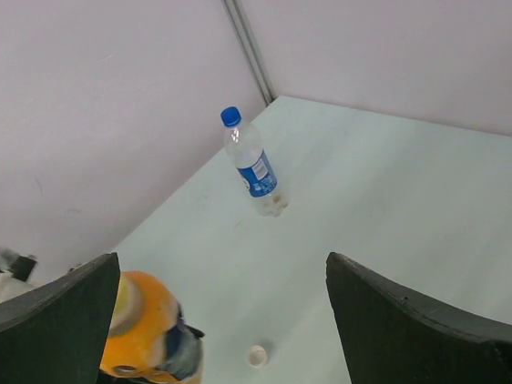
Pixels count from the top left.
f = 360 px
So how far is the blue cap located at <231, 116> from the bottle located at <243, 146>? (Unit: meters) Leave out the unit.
0.055
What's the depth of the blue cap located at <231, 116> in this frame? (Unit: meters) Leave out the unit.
0.565
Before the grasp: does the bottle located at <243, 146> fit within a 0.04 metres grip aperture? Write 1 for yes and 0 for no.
0
